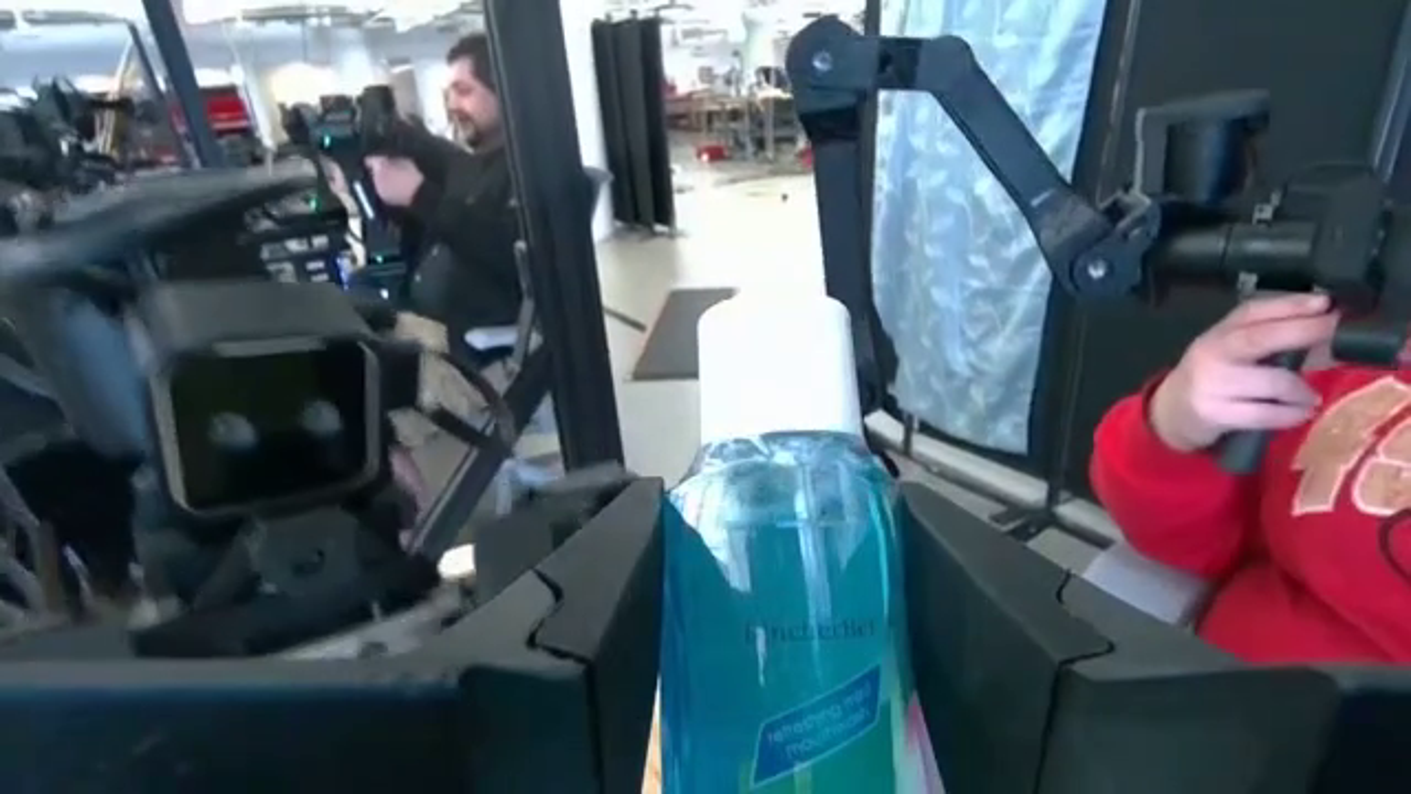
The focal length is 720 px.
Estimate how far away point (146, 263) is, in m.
0.192
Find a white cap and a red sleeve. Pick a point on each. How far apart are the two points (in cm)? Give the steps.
White cap: at (772, 351), depth ≈ 10.0 cm
Red sleeve: at (1167, 490), depth ≈ 49.6 cm
Difference in the image plane ≈ 31.9 cm
Depth difference = 49.6 - 10.0 = 39.6 cm
Straight-line distance = √(difference in the image plane² + depth difference²) = √(31.9² + 39.6²) = 50.9 cm
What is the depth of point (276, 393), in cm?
16.9
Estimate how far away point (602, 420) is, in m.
0.493
